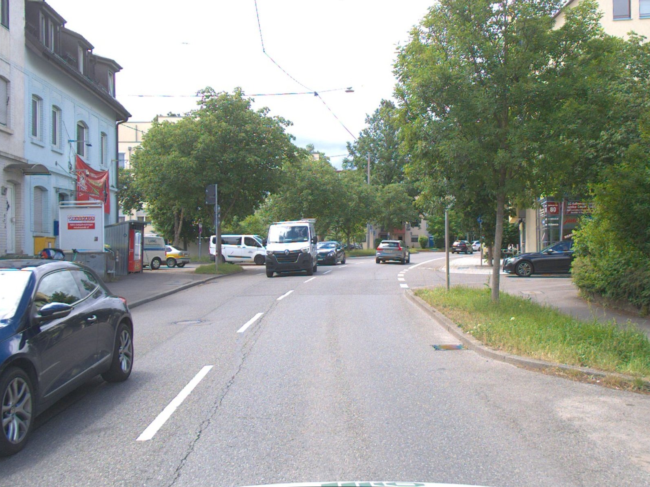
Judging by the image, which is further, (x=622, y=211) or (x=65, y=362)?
(x=622, y=211)

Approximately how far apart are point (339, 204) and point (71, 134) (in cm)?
3506

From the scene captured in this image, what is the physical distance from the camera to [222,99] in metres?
34.3

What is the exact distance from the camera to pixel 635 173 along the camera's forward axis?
477 inches

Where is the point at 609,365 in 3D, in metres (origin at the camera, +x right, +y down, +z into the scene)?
(3.27, 1.33, 7.47)

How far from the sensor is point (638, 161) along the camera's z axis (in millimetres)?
12548

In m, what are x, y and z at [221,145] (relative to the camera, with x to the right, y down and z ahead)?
(-5.50, -4.97, 34.82)

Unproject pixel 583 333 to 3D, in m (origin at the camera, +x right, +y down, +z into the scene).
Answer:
(3.38, 1.12, 8.49)

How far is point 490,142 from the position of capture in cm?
1213

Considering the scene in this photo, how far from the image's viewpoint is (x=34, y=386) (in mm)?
5380

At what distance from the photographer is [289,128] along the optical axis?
34.2 metres

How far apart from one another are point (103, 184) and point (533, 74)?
22.7 meters

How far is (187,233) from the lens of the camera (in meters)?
58.7

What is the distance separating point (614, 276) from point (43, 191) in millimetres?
19545

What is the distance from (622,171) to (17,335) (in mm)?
11398

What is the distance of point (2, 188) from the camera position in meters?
20.5

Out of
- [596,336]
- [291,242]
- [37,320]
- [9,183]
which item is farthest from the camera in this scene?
[291,242]

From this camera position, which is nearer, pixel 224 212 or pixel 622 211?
pixel 622 211

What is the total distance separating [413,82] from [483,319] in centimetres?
432

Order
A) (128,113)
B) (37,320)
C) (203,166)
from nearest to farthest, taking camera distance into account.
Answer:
(37,320), (128,113), (203,166)

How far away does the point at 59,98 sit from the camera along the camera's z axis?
2495cm

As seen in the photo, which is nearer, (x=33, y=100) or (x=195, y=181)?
(x=33, y=100)

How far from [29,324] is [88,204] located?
2365cm
